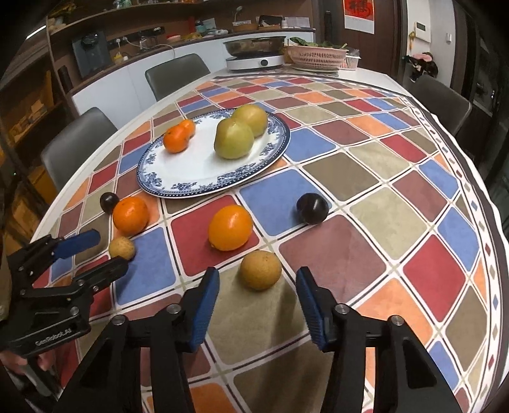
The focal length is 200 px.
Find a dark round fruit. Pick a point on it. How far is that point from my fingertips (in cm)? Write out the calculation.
Where the fingertips would meet: at (259, 272), depth ≈ 12.9 cm
Dark round fruit: at (311, 205), depth ≈ 14.8 cm
Ahead = object depth - fingertip depth = 14.8 - 12.9 = 1.9 cm
Right of the fingertips ≈ 4.1 cm
Down from the fingertips ≈ -4.7 cm
Total distance = √(ahead² + right² + down²) = √(1.9² + 4.1² + (-4.7)²) = 6.5 cm
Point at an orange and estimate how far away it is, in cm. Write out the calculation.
Position in the image: (230, 228)
Edge pixels: (219, 250), (241, 206)
Size in the image = √((241 - 219)² + (250 - 206)²) = 49 px
Physical size ≈ 3.7 cm
Depth = focal length · physical size / size in the image = 200 · 3.7 / 49 = 15.1 cm
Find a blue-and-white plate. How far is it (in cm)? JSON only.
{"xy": [191, 172], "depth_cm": 22.1}
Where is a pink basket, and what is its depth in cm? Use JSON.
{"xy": [318, 57], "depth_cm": 47.3}
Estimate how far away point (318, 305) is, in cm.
7.9
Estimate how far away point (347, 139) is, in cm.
24.0
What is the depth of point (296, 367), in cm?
9.8
